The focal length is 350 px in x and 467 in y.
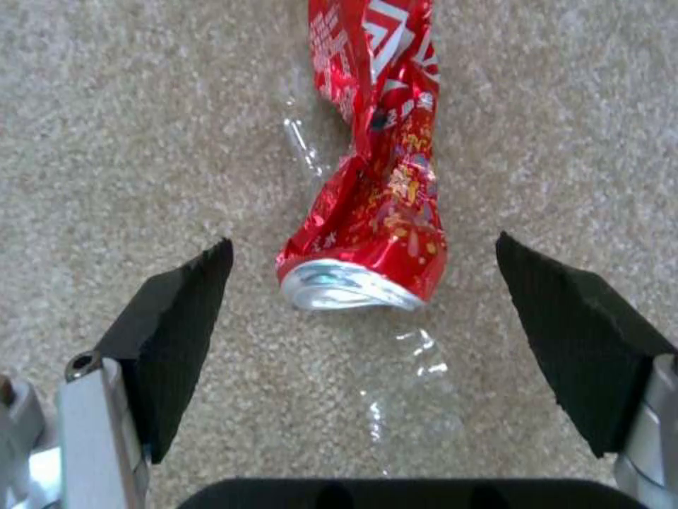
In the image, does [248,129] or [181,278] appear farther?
[248,129]

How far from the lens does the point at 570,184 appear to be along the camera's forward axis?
188mm

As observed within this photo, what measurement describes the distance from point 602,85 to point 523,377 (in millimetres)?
135

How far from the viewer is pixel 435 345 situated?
0.17 m

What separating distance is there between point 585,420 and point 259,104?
160mm

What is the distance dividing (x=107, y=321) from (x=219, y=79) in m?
0.10

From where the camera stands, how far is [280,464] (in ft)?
0.52

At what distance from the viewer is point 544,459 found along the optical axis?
0.564 feet

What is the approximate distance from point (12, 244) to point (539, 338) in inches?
8.46

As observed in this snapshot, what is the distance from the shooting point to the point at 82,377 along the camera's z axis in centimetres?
6.7

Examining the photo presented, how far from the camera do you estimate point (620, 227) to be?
0.620 ft

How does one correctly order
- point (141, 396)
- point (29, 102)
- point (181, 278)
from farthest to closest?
point (29, 102) → point (181, 278) → point (141, 396)

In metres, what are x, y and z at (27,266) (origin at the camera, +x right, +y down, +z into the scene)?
(-0.141, 0.003, 0.153)

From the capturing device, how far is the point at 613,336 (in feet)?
0.26

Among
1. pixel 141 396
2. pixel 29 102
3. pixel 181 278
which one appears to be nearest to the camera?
pixel 141 396

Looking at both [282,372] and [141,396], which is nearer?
[141,396]

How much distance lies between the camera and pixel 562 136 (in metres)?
0.19

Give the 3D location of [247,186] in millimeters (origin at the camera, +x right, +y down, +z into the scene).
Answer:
(-45, -26, 167)

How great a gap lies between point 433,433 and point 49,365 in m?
0.18

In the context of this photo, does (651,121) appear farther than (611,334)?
Yes

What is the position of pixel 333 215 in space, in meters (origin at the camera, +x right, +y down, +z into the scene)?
(-0.003, -0.012, 0.132)

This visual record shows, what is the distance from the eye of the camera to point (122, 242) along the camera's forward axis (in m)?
0.16
